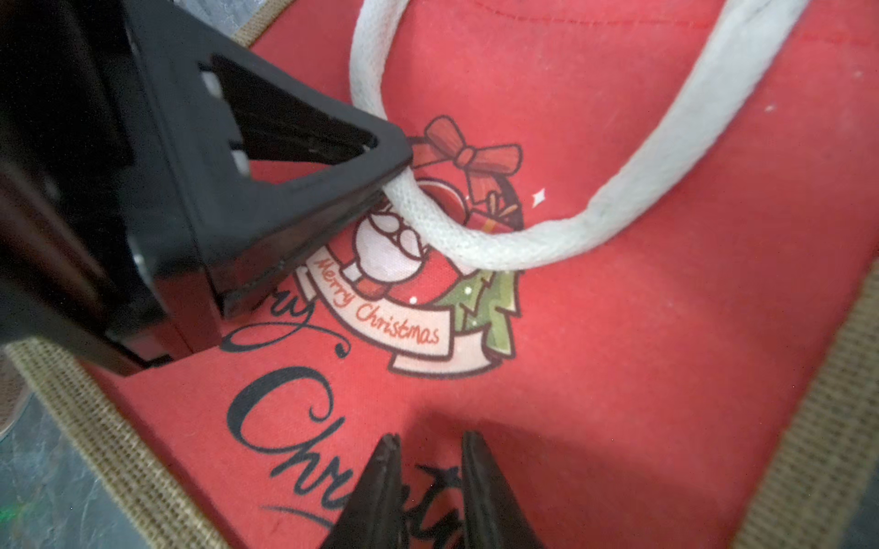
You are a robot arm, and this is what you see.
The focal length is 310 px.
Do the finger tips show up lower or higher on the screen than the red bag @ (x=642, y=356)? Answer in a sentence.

The finger tips are lower in the picture.

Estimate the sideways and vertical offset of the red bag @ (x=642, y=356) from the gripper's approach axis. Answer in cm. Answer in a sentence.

Shift 6.0 cm to the right and 2.9 cm up.

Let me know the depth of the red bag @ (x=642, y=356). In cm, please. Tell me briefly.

8.8 cm.

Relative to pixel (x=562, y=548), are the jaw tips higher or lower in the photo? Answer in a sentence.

The jaw tips are higher in the photo.

